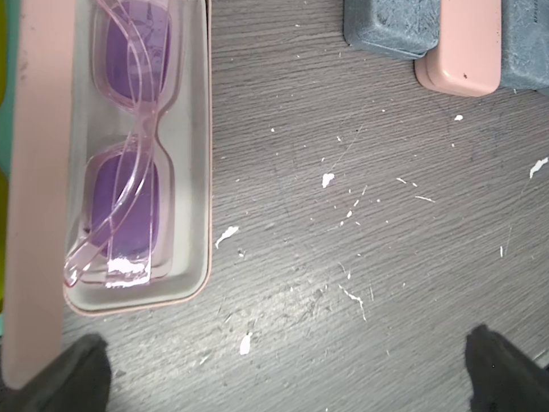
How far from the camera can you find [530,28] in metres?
0.29

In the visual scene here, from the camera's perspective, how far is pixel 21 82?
0.11 meters

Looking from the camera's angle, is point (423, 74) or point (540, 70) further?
point (540, 70)

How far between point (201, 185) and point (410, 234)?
16.3cm

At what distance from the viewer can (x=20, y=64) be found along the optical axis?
10.9cm

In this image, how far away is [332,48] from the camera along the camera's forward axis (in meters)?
0.25

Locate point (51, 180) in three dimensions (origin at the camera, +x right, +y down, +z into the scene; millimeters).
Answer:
(-67, -8, 116)

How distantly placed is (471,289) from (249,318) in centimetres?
19.1

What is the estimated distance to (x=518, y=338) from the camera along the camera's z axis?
34.4cm

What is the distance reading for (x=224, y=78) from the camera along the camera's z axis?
22.0 centimetres

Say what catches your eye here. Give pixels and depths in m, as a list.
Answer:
- open pink case (194, 167): 0.214 m
- bench (317, 256): 0.254 m

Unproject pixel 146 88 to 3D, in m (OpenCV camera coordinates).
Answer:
(-0.068, -0.060, 0.198)

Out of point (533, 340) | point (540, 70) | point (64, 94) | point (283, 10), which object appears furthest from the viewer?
point (533, 340)

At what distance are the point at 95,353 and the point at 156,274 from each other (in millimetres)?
112

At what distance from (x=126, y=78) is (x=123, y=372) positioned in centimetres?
14.0

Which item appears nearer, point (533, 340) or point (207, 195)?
point (207, 195)

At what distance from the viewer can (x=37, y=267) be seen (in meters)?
0.12

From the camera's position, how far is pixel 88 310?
0.20 metres
